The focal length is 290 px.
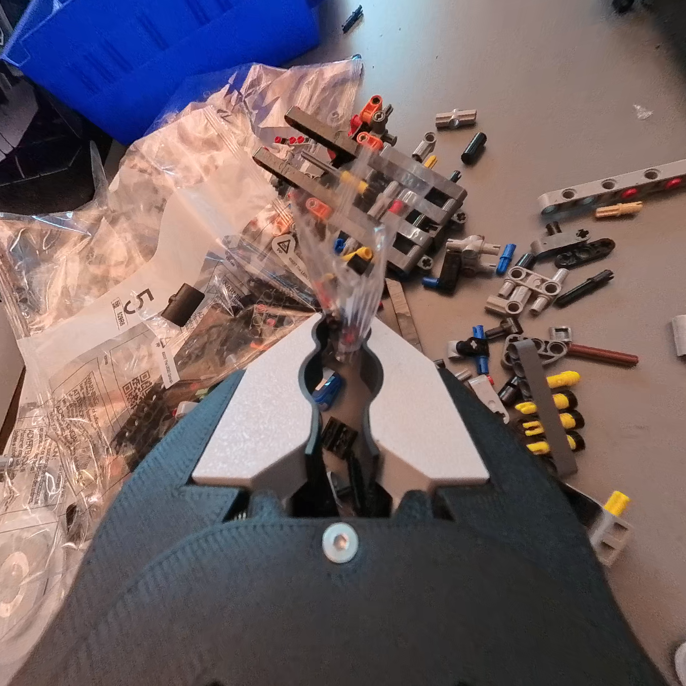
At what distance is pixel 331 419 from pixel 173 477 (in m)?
0.094

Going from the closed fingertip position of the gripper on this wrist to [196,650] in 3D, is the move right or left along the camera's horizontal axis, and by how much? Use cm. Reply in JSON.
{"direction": "left", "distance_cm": 2.0}

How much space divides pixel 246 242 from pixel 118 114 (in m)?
0.307

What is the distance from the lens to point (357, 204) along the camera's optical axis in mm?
164

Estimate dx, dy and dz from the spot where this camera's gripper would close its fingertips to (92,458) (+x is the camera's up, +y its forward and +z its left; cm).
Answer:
(-7.8, 0.4, 13.6)

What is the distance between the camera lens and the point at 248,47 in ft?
0.876

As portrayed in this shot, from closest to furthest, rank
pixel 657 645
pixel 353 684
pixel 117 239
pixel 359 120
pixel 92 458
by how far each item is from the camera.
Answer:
pixel 353 684, pixel 657 645, pixel 92 458, pixel 359 120, pixel 117 239

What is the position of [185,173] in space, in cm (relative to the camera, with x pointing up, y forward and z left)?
(10.1, 17.2, 9.4)

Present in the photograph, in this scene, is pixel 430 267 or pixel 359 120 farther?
pixel 359 120

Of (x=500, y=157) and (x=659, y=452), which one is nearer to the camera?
(x=659, y=452)

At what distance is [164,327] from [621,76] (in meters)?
0.295

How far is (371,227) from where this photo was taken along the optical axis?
6.22 inches

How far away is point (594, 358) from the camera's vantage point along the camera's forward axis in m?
0.123

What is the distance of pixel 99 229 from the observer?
0.213m

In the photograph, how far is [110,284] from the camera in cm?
19.4

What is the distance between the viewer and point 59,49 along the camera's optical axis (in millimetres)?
256

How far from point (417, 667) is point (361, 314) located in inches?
3.73

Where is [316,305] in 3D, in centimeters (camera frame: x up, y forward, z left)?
(2.1, 15.8, 1.5)

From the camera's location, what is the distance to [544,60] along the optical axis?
17.9 cm

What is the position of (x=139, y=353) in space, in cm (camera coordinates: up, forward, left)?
(-0.6, 16.6, 11.7)

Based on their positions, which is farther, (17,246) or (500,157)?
(17,246)

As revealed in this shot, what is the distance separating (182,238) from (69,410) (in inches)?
4.61

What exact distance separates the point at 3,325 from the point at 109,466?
324 millimetres

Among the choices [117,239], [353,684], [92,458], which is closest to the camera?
[353,684]

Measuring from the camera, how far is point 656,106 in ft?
0.484

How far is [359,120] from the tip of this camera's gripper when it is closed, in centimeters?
12.6

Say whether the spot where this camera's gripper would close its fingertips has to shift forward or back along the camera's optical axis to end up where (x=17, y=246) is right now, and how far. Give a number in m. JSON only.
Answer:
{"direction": "forward", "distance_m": 0.044}
